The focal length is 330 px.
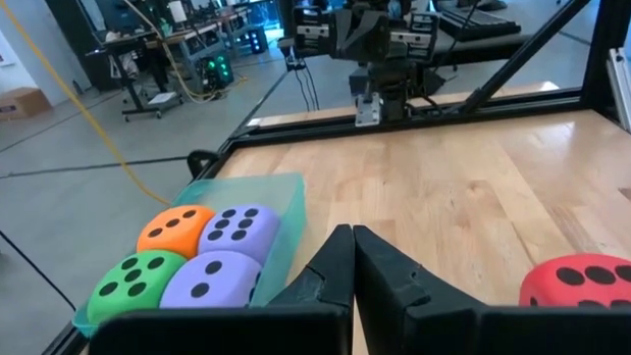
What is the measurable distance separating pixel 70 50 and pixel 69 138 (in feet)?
6.99

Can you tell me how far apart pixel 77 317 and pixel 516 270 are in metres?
0.44

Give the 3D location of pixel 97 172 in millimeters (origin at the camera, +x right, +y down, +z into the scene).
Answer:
(-1942, -41, 2950)

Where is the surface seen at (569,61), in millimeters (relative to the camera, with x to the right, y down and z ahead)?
(2330, -1062, 2961)

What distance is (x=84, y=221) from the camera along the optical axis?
7.400ft

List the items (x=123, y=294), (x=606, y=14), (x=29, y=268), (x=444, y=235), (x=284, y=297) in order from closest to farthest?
(x=284, y=297) → (x=123, y=294) → (x=444, y=235) → (x=606, y=14) → (x=29, y=268)

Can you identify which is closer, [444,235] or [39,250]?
[444,235]

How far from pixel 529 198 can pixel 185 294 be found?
43.0 cm

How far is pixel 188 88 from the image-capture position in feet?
14.66

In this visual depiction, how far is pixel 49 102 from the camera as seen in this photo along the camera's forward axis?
527.9 centimetres

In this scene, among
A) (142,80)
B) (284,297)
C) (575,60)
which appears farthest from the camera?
(142,80)

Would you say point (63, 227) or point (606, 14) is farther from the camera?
point (63, 227)

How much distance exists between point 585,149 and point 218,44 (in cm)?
506.4

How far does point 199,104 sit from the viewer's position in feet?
13.79

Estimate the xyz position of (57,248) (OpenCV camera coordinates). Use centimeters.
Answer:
(-159.0, 43.7, 203.9)

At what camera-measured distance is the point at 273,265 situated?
34.6 centimetres

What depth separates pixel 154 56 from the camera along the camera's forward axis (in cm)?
427.2

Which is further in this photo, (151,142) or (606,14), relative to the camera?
(151,142)

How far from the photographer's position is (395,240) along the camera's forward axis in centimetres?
41.6

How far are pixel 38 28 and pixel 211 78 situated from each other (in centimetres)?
286.4

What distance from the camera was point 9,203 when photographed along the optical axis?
108.43 inches

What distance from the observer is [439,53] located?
35.35 inches

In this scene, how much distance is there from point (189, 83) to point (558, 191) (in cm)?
474.9
